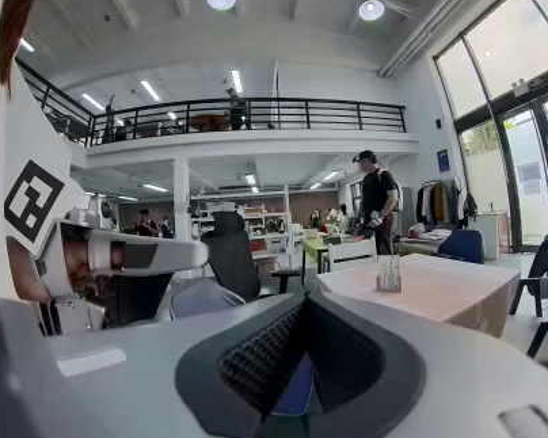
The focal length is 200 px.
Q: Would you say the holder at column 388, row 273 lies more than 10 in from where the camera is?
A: yep
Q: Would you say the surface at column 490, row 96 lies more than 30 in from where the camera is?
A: yep
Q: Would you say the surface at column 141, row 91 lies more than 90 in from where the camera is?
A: yep
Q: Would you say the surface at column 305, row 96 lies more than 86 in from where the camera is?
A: yep
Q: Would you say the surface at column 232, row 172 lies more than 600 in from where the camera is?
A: nope
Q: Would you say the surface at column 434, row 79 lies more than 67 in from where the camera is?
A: yep
